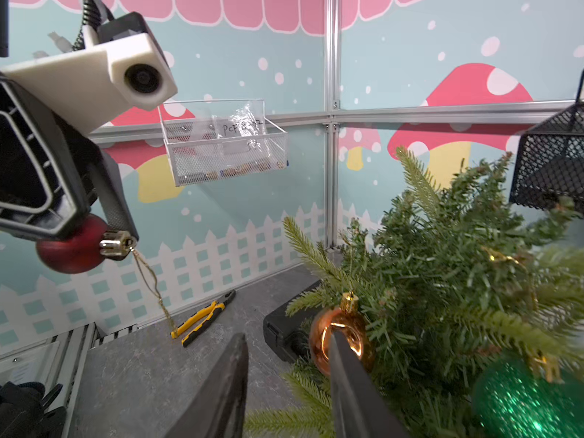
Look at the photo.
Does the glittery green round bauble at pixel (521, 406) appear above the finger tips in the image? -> no
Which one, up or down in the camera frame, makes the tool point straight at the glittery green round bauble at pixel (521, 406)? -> down
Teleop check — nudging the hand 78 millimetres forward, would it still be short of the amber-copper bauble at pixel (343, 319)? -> no
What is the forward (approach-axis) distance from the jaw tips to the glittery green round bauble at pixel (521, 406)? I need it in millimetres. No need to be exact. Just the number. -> 5
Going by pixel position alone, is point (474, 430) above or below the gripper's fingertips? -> below
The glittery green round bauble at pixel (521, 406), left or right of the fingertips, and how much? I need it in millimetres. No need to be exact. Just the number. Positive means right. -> +111
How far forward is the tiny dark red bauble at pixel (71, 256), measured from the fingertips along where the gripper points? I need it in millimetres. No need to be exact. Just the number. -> 28
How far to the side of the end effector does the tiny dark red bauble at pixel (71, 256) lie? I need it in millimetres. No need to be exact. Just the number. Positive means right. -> -100
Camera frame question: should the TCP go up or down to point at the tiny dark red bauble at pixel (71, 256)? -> up
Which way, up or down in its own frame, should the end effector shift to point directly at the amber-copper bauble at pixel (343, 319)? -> down
